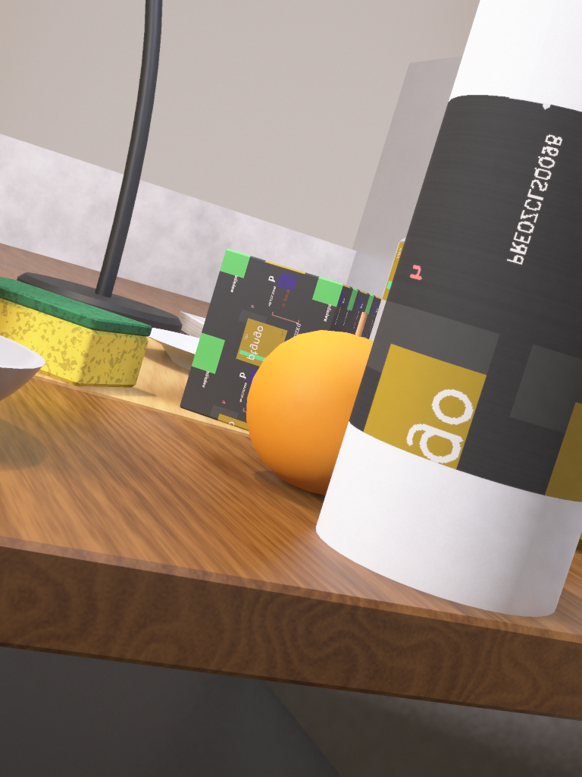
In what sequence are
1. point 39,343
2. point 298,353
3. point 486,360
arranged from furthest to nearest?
point 39,343 > point 298,353 > point 486,360

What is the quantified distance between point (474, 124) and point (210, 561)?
6.34 inches

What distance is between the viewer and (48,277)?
38.86 inches

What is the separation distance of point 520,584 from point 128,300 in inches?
28.32

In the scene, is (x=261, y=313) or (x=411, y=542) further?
(x=261, y=313)

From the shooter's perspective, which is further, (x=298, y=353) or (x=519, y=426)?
(x=298, y=353)

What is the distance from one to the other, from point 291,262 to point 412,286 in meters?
1.657

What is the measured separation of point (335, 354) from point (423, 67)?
1664 millimetres

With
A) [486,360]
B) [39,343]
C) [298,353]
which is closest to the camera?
[486,360]

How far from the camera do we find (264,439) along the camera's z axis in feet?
1.420

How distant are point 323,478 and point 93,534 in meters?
0.148

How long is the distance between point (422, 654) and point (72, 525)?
0.363 feet

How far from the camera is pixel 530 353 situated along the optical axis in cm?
33.4

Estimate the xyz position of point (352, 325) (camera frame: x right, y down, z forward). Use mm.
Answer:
(33, -34, 595)

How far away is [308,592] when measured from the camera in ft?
1.002

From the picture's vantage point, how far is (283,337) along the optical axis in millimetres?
549

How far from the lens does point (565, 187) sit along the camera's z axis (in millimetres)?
329

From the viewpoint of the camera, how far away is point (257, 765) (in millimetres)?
1629

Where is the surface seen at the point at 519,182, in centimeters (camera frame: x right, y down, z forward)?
(7.0, -6.3, 33.3)

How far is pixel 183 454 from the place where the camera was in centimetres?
44.7

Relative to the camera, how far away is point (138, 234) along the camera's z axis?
6.170 feet

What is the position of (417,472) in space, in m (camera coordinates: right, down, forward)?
(0.040, 0.026, 0.344)

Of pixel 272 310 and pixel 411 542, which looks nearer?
pixel 411 542
